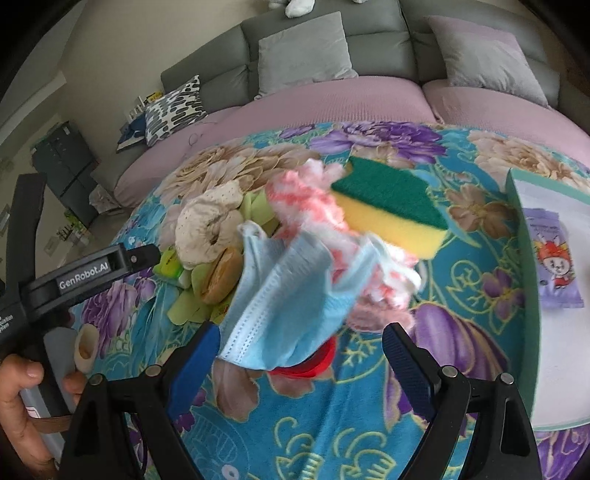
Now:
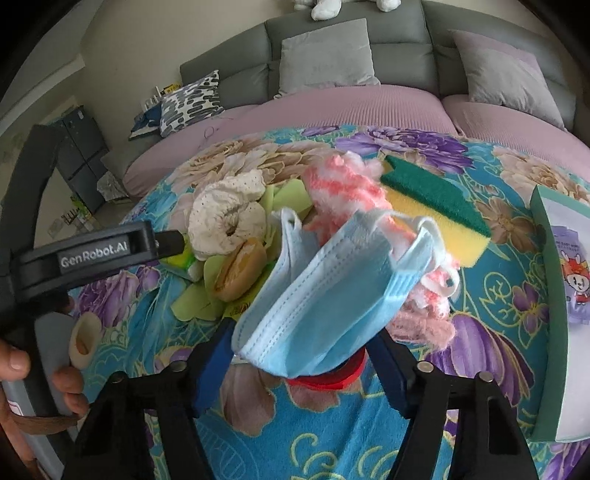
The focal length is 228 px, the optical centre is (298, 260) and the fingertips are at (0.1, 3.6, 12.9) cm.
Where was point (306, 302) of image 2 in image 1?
[270, 310]
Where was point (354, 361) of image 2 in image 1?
[322, 352]
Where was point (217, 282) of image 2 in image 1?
[202, 288]
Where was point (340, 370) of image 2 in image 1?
[310, 360]
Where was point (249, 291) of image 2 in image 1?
[230, 294]
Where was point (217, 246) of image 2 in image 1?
[202, 255]
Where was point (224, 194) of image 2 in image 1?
[204, 207]
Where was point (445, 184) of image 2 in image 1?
[404, 181]
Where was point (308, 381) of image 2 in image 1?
[285, 371]
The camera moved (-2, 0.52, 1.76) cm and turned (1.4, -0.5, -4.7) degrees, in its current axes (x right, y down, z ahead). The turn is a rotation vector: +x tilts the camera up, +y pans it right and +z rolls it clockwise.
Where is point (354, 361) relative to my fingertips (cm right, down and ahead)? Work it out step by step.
Match in image 1: (322, 352)
Lens distortion: too large to triangulate
Estimated depth ≈ 11.4 cm
Right of the camera ≈ 3.1 cm
Down from the camera ≈ 5.6 cm
Offset = (right, down, depth) - fingertips = (3.1, 5.6, 11.4) - (0.1, 3.6, 12.9) = (3.0, 2.0, -1.5) cm
Is that point where the fingertips would close? maybe
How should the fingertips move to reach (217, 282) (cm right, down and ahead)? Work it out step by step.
Match in image 1: (202, 288)
Lens distortion: too large to triangulate
Estimated depth ≈ 14.5 cm
Right of the camera ≈ -5.4 cm
Down from the camera ≈ 1.4 cm
Offset = (right, down, depth) - fingertips = (-5.4, 1.4, 14.5) - (0.1, 3.6, 12.9) = (-5.5, -2.2, 1.6) cm
Is that point where the fingertips would close? no
